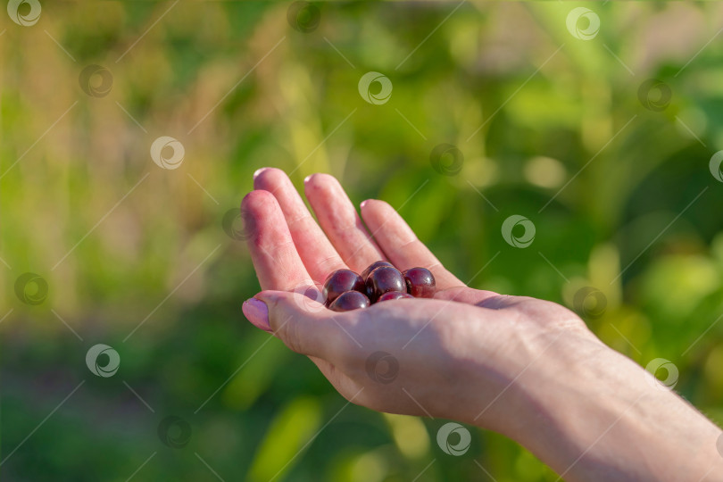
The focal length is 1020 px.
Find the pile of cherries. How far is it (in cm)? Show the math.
Location: (376, 286)
Opposite edges: (324, 292), (434, 279)
Apparent span = sqrt((434 - 324)^2 + (292 - 279)^2) = 111 px
Real span ≈ 5.8 cm
Distance from the camera = focal length * real span / apparent span = 1020 * 5.8 / 111 = 53.3 cm
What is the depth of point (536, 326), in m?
0.47
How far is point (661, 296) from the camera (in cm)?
57.6
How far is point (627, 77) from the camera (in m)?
0.60
